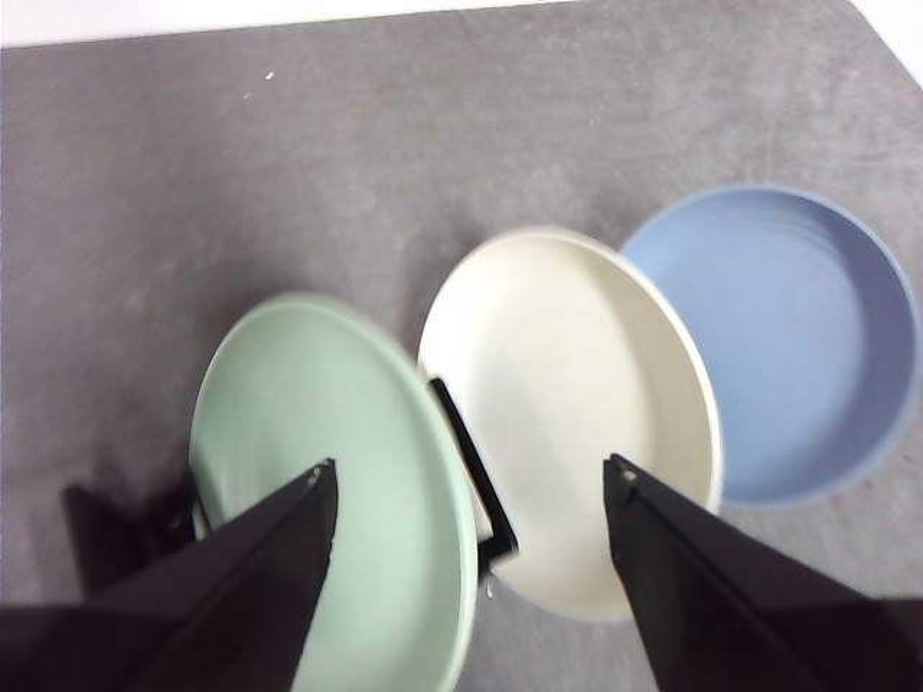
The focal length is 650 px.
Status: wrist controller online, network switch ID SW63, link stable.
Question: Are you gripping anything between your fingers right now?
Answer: No, your fingers are open and nothing is gripped between them.

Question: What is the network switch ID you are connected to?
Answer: The network switch ID is SW63.

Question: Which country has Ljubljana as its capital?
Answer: Slovenia

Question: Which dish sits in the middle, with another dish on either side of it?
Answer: The cream-white dish

Question: Please estimate how far the cream-white plate at (579, 402) lies ahead of the gripper tips along its pointing axis.
Answer: ~209 mm

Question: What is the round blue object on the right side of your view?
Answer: It is a shallow round dish with a raised rim.

Question: side-to-side offset of the cream-white plate at (579, 402) from fingertips
Answer: Right by 58 mm

